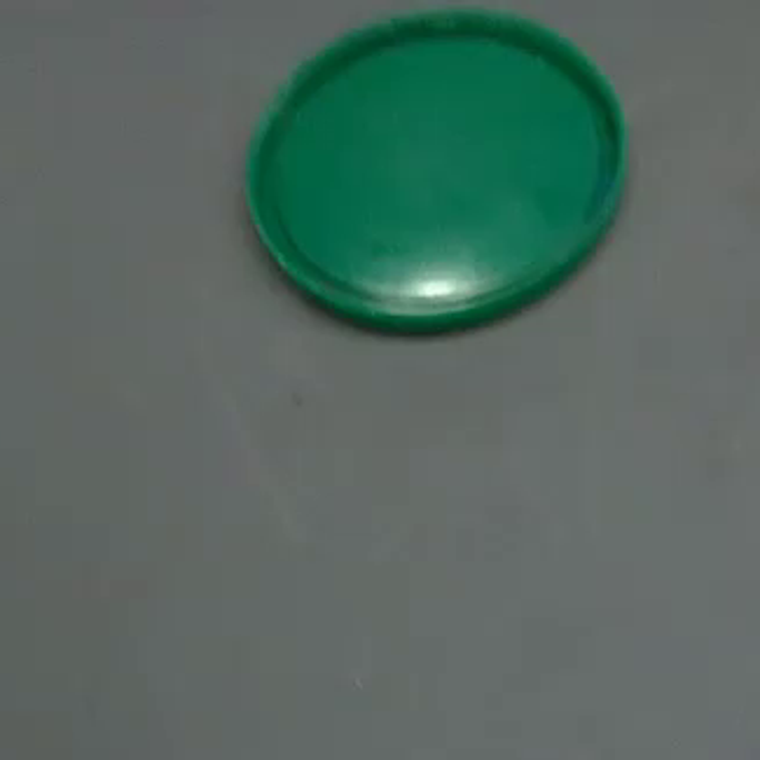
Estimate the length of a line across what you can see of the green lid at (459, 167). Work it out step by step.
Real span ≈ 8.8 cm
Edge pixels: (246, 201), (627, 142)
Span in pixels = sqrt((627 - 246)^2 + (201 - 142)^2) = 386 px
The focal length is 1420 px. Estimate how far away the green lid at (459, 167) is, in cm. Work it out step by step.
Depth = focal length * real span / span in pixels = 1420 * 8.8 / 386 = 32.4 cm
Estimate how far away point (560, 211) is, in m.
0.324
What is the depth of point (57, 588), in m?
0.301
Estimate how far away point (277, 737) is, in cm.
28.1
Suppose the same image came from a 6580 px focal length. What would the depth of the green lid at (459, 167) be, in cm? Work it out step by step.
Depth = focal length * real span / span in pixels = 6580 * 8.8 / 386 = 150.0 cm
